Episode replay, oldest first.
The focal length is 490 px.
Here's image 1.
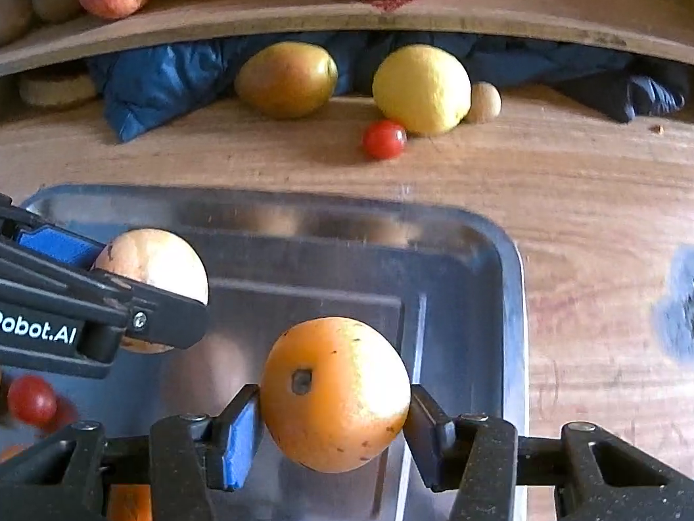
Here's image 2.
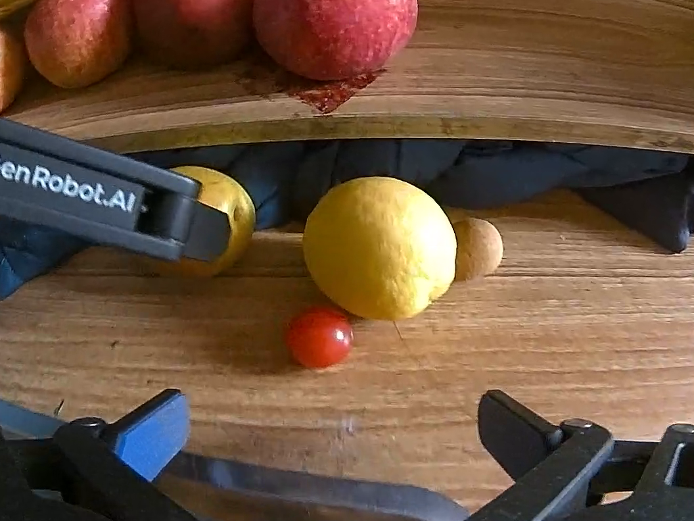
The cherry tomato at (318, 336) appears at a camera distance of 18 cm.
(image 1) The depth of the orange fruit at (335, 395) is 12 cm.
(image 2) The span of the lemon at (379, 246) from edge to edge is 6 cm.
